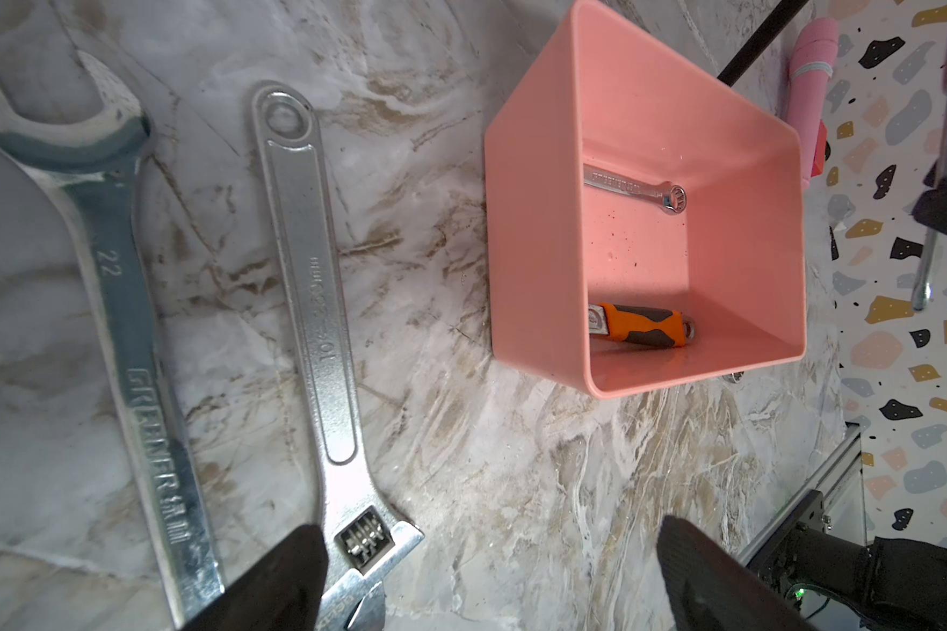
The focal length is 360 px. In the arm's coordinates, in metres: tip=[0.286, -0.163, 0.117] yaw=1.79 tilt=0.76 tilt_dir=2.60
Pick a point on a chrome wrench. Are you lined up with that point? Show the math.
Chrome wrench: pixel (368, 538)
Spot straight below the gripper: (380, 451)
Offset right in the image ≈ -0.009 m
Offset up in the image ≈ -0.034 m
Image right, in the arm's axes = (cos(yaw), sin(yaw)) = (cos(1.79), sin(1.79)) = (-0.217, 0.976)
Image up, in the arm's axes = (-sin(yaw), cos(yaw)) = (-0.976, -0.217)
Move = offset right × image right + offset up × image up = -0.009 × (-0.217, 0.976) + (-0.034) × (-0.976, -0.217) = (0.035, -0.001) m
New position = tip + move = (0.286, -0.163) + (0.035, -0.001) = (0.321, -0.164) m
Length of the move = √(0.035² + (-0.001)²) = 0.035 m
Lined up (within 0.02 m)? 0.035 ≥ 0.02, so no
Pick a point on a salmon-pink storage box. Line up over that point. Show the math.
Salmon-pink storage box: pixel (612, 103)
Spot straight below the gripper: (380, 451)
Offset right in the image ≈ 0.117 m
Offset up in the image ≈ 0.182 m
Image right, in the arm's axes = (cos(yaw), sin(yaw)) = (cos(1.79), sin(1.79)) = (-0.217, 0.976)
Image up, in the arm's axes = (-sin(yaw), cos(yaw)) = (-0.976, -0.217)
Move = offset right × image right + offset up × image up = 0.117 × (-0.217, 0.976) + 0.182 × (-0.976, -0.217) = (-0.203, 0.075) m
New position = tip + move = (0.286, -0.163) + (-0.203, 0.075) = (0.083, -0.088) m
Length of the move = √((-0.203)² + 0.075²) = 0.216 m
Lined up already (within 0.02 m)? 0.216 ≥ 0.02, so no
